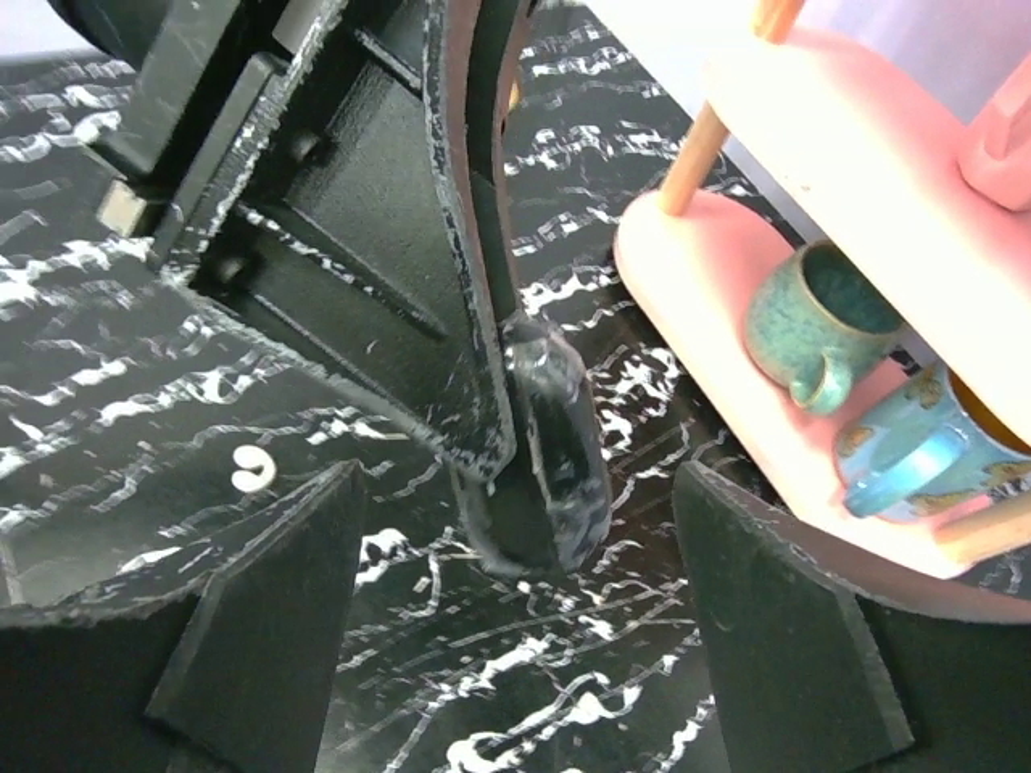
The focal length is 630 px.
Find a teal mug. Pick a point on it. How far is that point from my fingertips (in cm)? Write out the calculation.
Where the fingertips would meet: at (514, 475), depth ≈ 14.9 cm
Teal mug: at (815, 322), depth ≈ 43.4 cm
Ahead = object depth − fingertip depth = 43.4 − 14.9 = 28.5 cm
Right of the fingertips ≈ 20.5 cm
Down from the fingertips ≈ -6.8 cm
Straight-line distance = √(ahead² + right² + down²) = √(28.5² + 20.5² + (-6.8)²) = 35.8 cm
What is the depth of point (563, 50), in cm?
73.5
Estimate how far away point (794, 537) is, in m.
0.095
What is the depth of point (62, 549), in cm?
35.7
